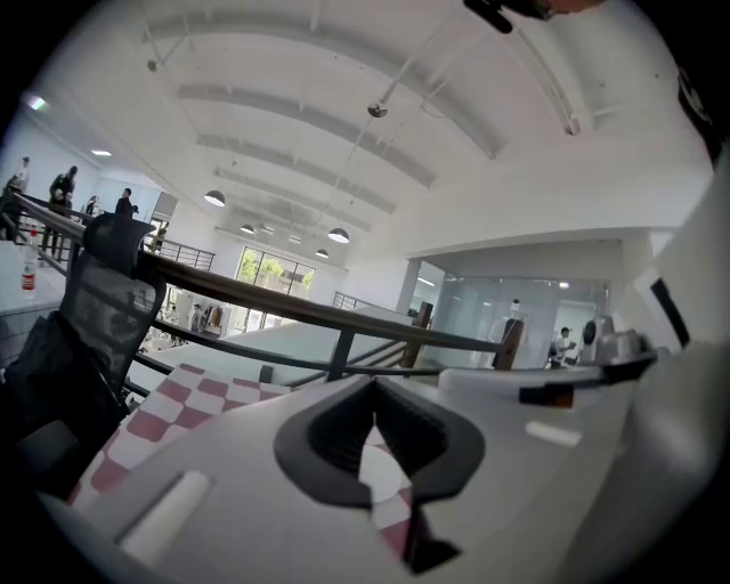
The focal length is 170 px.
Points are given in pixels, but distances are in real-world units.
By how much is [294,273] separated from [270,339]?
12.374 ft

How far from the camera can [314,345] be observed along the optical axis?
73.00 inches

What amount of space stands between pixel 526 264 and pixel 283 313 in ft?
12.47

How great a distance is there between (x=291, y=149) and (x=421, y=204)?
2.94 metres

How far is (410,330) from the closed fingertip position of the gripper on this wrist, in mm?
688

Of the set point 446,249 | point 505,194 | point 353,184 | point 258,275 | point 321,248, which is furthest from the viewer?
point 321,248

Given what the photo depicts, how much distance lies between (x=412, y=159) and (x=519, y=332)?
3.12 meters

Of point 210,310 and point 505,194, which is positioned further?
point 210,310

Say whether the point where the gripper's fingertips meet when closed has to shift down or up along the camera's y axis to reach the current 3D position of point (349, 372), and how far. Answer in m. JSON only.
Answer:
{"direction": "down", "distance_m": 0.279}

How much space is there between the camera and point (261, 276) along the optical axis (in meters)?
4.70

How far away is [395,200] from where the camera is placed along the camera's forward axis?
3805 mm

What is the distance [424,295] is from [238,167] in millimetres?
5861

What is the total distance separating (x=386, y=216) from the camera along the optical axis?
435.5 centimetres

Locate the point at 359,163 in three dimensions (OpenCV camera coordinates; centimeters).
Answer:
(-14.6, -253.7, 293.0)

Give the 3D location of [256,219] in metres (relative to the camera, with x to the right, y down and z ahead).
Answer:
(-3.552, -2.324, 4.706)

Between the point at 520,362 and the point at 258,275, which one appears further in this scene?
the point at 258,275

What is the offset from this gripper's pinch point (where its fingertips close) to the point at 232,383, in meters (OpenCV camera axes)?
(-0.396, 0.211, 0.275)

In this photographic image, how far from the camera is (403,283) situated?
361.0cm

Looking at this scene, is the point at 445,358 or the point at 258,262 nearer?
the point at 445,358

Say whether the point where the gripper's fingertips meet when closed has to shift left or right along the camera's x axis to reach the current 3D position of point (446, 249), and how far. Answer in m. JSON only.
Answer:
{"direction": "right", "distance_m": 1.225}

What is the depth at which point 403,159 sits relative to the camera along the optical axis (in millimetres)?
2650

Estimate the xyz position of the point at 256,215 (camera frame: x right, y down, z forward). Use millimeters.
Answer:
(-3565, -2480, 4692)

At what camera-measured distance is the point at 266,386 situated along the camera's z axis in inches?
17.53

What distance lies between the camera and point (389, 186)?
339.9 cm

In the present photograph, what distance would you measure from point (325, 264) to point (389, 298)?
2732 millimetres

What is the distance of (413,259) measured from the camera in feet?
12.04

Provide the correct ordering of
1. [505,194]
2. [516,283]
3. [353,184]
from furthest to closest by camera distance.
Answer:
1. [353,184]
2. [516,283]
3. [505,194]
